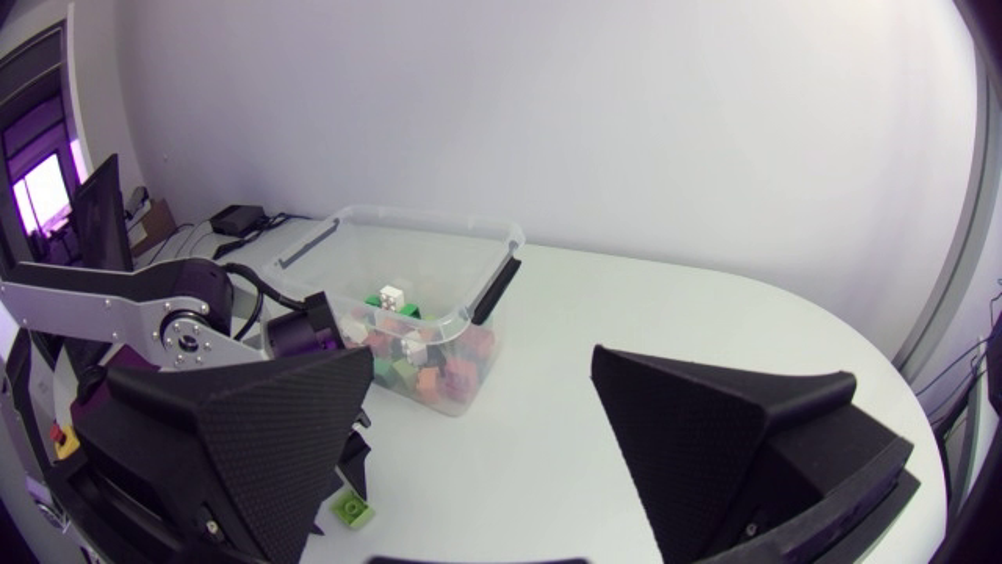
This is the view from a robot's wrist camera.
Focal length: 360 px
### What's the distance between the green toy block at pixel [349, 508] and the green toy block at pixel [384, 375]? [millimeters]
Estimated: 169 millimeters.

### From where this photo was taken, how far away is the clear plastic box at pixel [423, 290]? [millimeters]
Looks like 519 millimeters.

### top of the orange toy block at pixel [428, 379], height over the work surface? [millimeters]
Its top is 86 millimeters up.

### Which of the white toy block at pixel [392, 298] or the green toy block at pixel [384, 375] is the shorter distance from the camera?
The green toy block, I think.

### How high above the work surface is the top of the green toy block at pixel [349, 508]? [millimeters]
Its top is 17 millimeters up.

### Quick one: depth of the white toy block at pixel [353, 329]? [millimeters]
Looks like 358 millimeters.

